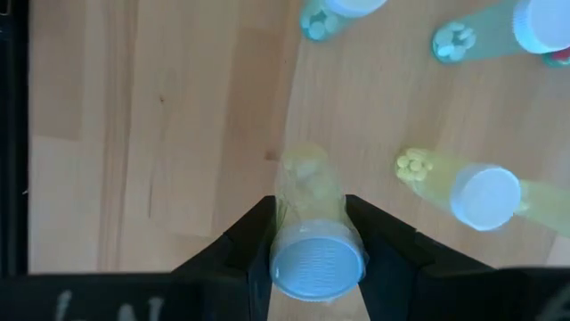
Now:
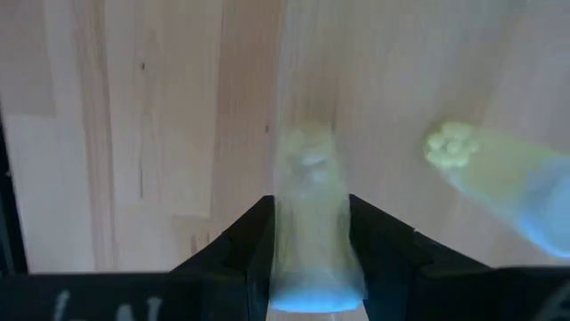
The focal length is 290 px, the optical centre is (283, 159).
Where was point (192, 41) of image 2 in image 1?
[206, 80]
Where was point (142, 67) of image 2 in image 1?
[161, 99]
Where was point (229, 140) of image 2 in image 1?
[232, 163]
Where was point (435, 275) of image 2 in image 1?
on the gripper
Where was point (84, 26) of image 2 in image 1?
[115, 65]
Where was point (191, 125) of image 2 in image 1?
[199, 149]
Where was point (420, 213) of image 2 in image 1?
hidden
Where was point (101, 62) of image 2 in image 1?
[126, 95]
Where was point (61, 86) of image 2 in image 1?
[88, 114]
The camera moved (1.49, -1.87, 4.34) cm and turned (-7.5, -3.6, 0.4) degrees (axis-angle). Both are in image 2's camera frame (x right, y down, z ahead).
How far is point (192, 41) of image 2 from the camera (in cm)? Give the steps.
Same point in image 1: (206, 80)
Lens distortion: small
With the camera's turn undone = (206, 80) rotated by (7.5, 3.6, -0.4) degrees = (222, 40)
Disparity in x = 222 - 192 = 30 px
Pixels from centre = 222 - 283 = -61 px
Depth = (focal length * move right - pixels from centre * move ahead) / disparity = (290 * 1.49 - (-61) * 4.34) / 30 = (432.1 - (-264.74)) / 30 = 696.84 / 30 = 23.2 cm
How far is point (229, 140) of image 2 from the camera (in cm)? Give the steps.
Same point in image 1: (232, 163)
Lens distortion: small
With the camera's turn undone = (232, 163) rotated by (7.5, 3.6, -0.4) degrees = (250, 125)
Disparity in x = 250 - 229 = 21 px
Pixels from centre = 250 - 283 = -33 px
Depth = (focal length * move right - pixels from centre * move ahead) / disparity = (290 * 1.49 - (-33) * 4.34) / 21 = (432.1 - (-143.22)) / 21 = 575.32 / 21 = 27.4 cm
